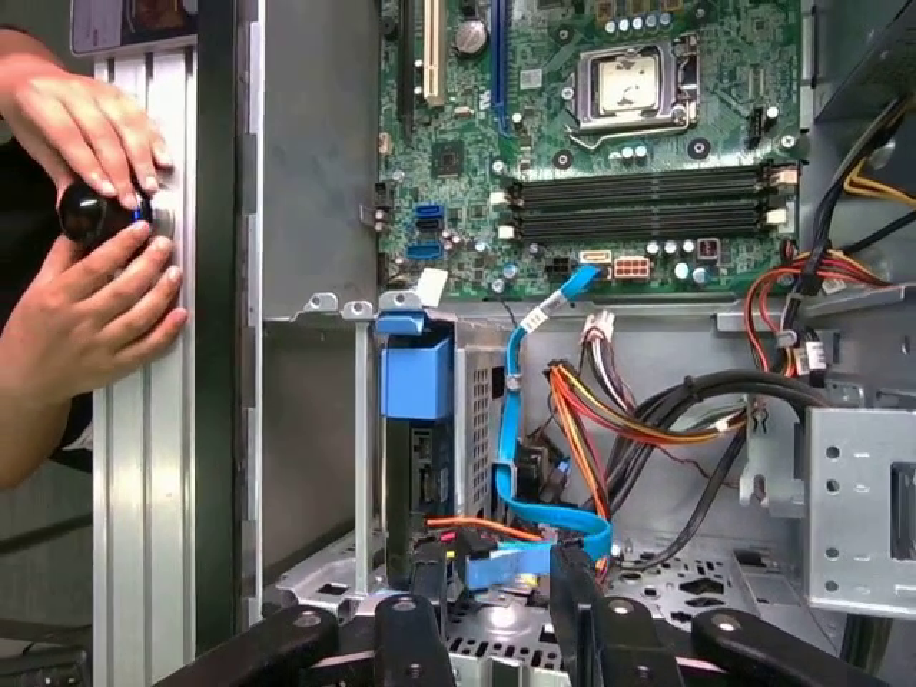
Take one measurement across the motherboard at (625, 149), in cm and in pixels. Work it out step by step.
True size ≈ 25.0 cm
Edge pixels: (378, 149), (800, 149)
Size in pixels = 800 - 378 = 422 px
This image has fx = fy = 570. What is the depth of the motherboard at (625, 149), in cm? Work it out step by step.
Distance = focal length × true size / size in pixels = 570 × 25.0 / 422 = 33.8 cm
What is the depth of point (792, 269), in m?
0.277
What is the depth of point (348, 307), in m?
0.227
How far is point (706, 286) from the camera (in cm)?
32.0
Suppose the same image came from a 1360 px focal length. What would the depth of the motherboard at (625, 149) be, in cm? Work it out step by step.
Distance = focal length × true size / size in pixels = 1360 × 25.0 / 422 = 80.6 cm
